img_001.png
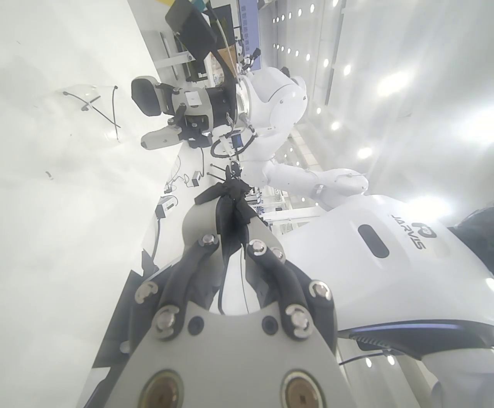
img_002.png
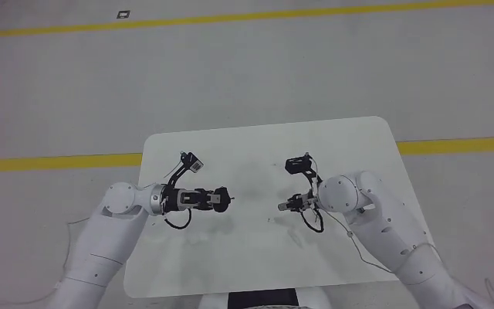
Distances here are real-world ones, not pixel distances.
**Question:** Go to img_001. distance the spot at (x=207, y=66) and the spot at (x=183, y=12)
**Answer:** 190 cm

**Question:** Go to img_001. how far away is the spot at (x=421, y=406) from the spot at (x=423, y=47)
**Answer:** 558 cm

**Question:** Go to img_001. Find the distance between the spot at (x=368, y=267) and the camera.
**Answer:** 30 cm

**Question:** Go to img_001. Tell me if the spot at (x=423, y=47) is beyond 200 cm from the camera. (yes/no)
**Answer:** yes

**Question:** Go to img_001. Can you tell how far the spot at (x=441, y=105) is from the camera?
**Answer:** 281 cm

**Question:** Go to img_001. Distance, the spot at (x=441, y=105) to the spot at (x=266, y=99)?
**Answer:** 437 cm

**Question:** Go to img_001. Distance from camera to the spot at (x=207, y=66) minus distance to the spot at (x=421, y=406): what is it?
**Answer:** -83 cm

